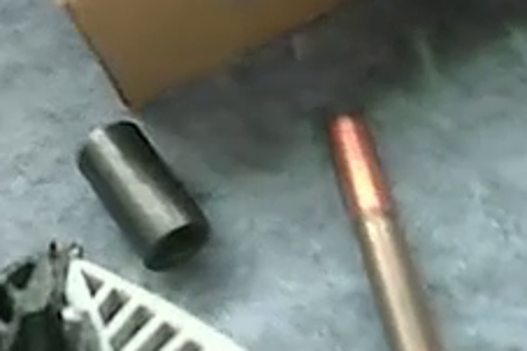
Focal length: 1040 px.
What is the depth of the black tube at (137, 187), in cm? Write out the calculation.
Actual size ~ 3.7 cm
Edge pixels: (98, 131), (189, 259)
Size in the image = sqrt((189 - 98)**2 + (259 - 131)**2) = 157 px
Depth = focal length * actual size / size in the image = 1040 * 3.7 / 157 = 24.5 cm
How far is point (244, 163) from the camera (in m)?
0.253
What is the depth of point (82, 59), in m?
0.284
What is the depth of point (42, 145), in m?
0.274
